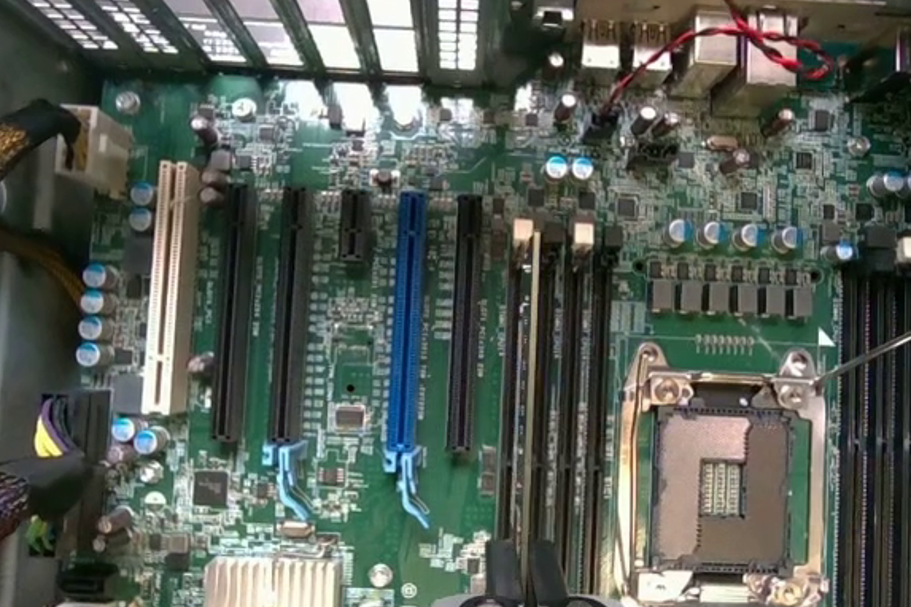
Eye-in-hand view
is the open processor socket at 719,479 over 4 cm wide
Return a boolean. true
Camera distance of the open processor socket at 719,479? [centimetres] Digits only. 22.8
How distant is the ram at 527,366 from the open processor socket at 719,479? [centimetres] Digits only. 8.2
